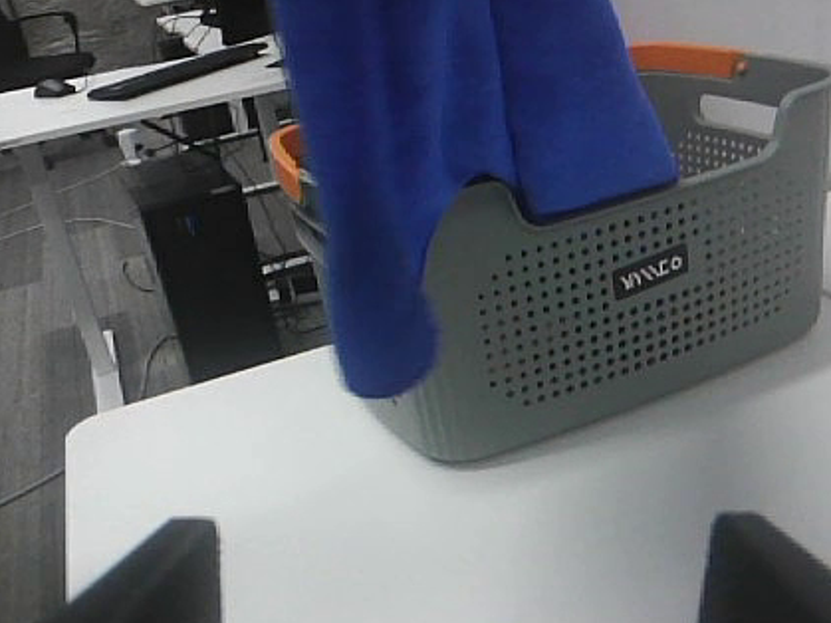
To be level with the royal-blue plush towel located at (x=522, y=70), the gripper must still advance 0.400 meters.
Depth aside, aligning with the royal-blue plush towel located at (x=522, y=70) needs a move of 0.040 meters to the right and 0.017 meters up.
